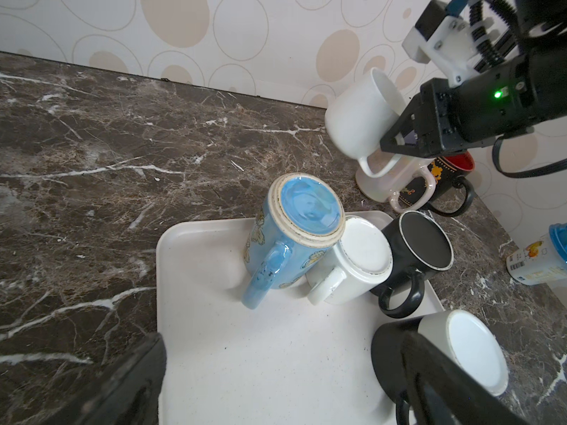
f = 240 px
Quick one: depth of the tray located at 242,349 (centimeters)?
I'd estimate 24.8 centimeters.
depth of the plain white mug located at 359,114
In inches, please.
Depth: 12.2 inches.
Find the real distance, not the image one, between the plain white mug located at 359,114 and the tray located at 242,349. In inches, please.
Just about 11.7 inches.
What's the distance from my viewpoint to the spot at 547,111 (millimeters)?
181 millimeters.
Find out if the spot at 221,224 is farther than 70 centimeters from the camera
No
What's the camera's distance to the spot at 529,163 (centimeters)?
58.4 centimeters from the camera.
